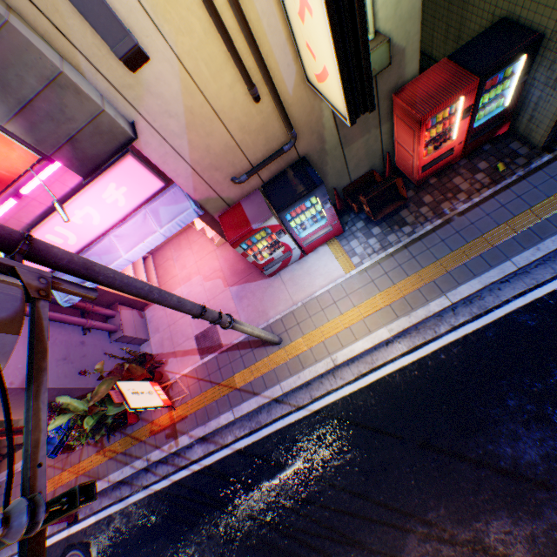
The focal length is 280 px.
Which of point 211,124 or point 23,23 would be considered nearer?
point 23,23

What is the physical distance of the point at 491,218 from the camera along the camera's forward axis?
5988mm

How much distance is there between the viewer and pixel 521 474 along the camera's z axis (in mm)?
4672

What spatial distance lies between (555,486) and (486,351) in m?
2.18

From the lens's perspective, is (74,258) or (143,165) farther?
(143,165)

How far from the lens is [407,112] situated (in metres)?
5.36

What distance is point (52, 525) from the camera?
26.0ft

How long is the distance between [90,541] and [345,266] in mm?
9765

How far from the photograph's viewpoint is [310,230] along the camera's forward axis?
22.0ft

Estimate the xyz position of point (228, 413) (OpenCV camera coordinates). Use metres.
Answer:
(-1.22, 3.31, 6.80)

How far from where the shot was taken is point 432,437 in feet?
17.4

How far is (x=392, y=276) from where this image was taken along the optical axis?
6.38 m

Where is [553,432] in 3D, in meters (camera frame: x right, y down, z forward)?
(4.63, 2.60, 4.70)

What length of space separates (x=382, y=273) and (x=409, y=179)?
254 centimetres

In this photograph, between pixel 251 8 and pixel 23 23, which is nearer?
pixel 23 23

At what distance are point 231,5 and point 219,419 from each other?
25.2ft

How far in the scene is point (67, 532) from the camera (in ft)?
25.2

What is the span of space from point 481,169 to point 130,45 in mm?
7173

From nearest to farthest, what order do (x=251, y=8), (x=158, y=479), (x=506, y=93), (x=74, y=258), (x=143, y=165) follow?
(x=74, y=258) → (x=251, y=8) → (x=143, y=165) → (x=506, y=93) → (x=158, y=479)

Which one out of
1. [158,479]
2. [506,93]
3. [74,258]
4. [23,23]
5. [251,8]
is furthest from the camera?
[158,479]

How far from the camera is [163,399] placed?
678 cm

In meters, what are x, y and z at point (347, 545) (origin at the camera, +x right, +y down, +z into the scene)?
(1.30, 5.02, 5.25)

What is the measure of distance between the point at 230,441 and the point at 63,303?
16.8 ft
